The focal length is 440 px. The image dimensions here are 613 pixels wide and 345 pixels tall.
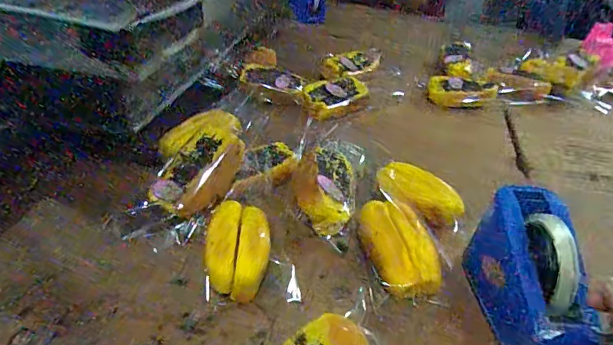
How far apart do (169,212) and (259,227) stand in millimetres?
102

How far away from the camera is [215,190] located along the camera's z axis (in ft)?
1.711

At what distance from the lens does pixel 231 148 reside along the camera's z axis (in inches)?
21.28

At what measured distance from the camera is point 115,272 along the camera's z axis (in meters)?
0.406

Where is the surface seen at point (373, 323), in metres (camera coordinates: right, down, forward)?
(0.066, 0.150, 0.439)

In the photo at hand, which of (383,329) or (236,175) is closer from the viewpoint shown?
(383,329)

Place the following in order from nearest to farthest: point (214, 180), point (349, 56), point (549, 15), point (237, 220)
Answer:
point (237, 220)
point (214, 180)
point (349, 56)
point (549, 15)

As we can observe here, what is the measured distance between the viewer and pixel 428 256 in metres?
0.464

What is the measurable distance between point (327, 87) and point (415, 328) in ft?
1.489

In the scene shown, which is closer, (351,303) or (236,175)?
(351,303)

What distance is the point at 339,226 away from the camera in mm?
508

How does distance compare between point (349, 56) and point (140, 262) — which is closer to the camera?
point (140, 262)

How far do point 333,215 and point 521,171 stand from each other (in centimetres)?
36.3

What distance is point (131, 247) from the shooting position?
0.442 m

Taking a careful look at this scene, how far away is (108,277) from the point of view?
39.6cm

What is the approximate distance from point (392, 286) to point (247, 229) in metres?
0.161

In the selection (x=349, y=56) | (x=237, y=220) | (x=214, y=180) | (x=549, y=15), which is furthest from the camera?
(x=549, y=15)

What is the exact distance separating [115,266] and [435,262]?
0.315 m

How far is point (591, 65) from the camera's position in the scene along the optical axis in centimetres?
88.1

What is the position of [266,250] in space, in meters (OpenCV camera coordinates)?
(-0.041, 0.081, 0.463)

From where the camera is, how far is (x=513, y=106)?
0.817m

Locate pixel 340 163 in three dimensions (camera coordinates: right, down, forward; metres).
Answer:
(0.044, -0.011, 0.580)
